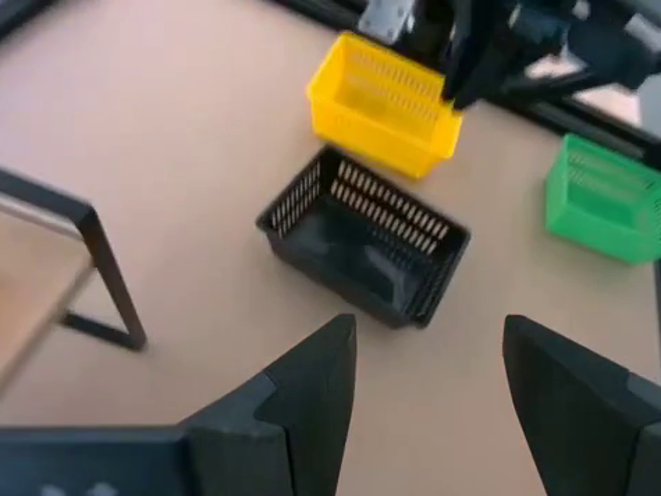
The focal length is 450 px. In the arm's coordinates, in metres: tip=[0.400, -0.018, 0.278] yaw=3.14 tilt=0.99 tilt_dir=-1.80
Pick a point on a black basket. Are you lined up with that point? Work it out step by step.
Black basket: at (363, 238)
Where the gripper would land, going straight down: (283, 487)
Gap right in the image ~ 0.045 m
Gap up in the image ~ 0.217 m
Image right, in the arm's axes = (cos(yaw), sin(yaw)) = (cos(3.14), sin(3.14)) = (-1.000, 0.002)
Image up, in the arm's axes = (-sin(yaw), cos(yaw)) = (-0.002, -1.000)
Move = gap right * image right + gap up * image up = 0.045 * (-1.000, 0.002) + 0.217 * (-0.002, -1.000) = (-0.045, -0.217) m
Target = tip + move = (0.400, -0.018) + (-0.045, -0.217) = (0.355, -0.235) m
Distance to move = sqrt((-0.045)**2 + (-0.217)**2) = 0.222 m
Lined up (within 0.02 m)? 0.222 >= 0.02, so no
